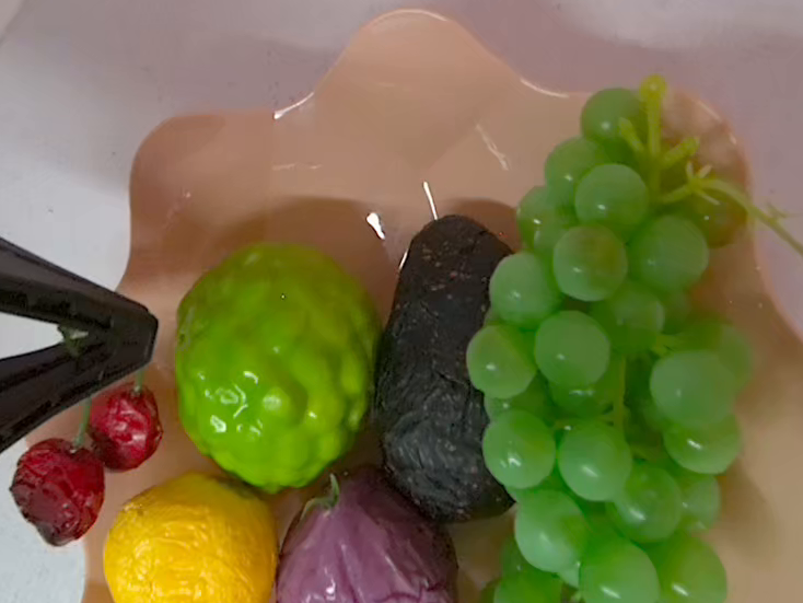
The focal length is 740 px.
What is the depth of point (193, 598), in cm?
21.2
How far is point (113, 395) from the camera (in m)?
0.238
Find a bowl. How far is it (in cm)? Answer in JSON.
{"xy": [425, 132], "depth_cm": 26.4}
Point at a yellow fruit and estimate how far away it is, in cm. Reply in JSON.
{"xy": [191, 538], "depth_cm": 21.5}
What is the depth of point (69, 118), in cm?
36.2
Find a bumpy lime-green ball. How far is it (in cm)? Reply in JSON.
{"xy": [279, 320], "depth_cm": 22.1}
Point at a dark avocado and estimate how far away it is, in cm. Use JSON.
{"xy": [432, 415], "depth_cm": 21.7}
